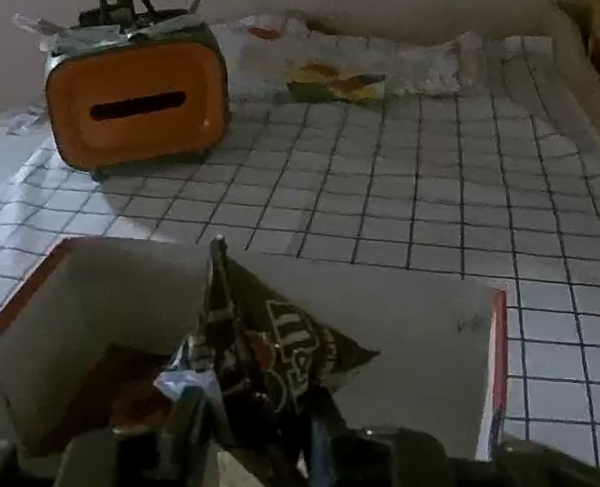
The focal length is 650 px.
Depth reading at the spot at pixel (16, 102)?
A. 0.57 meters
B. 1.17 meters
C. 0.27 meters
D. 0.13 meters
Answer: B
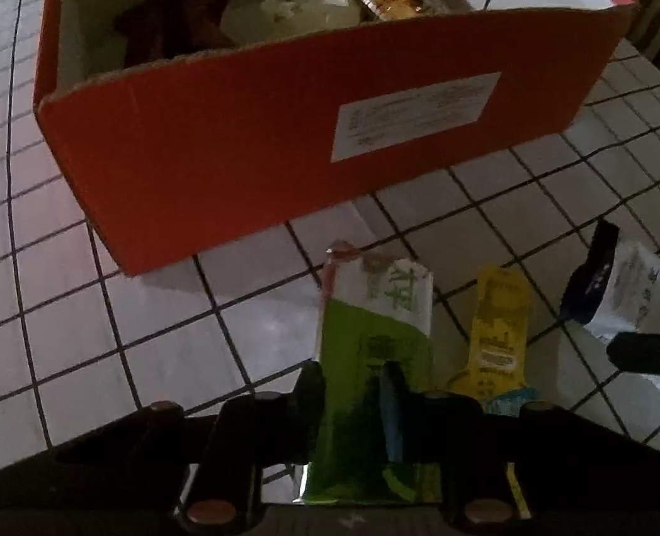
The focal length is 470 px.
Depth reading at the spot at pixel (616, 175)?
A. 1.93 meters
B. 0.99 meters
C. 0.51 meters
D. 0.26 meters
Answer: D
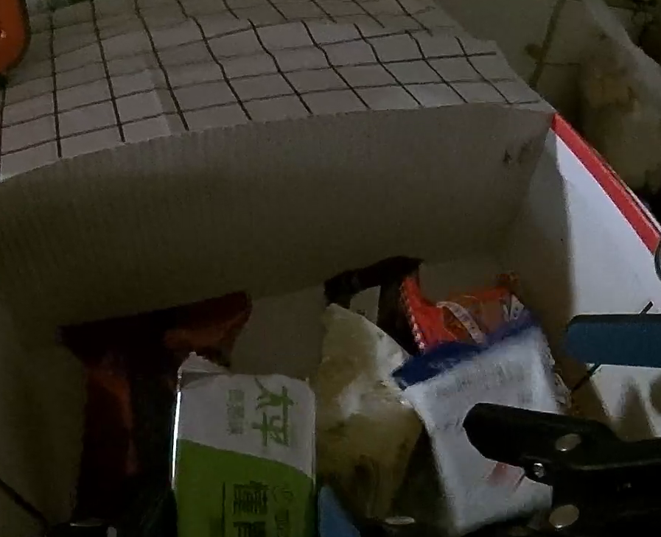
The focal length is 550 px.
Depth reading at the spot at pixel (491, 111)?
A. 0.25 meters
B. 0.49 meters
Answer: A
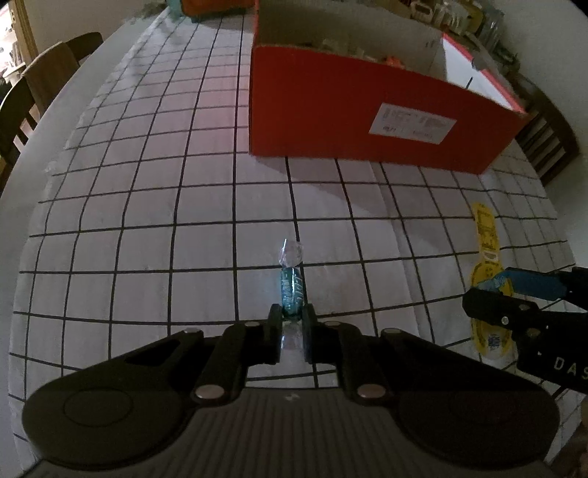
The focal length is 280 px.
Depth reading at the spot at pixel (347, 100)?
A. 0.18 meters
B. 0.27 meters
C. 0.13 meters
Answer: A
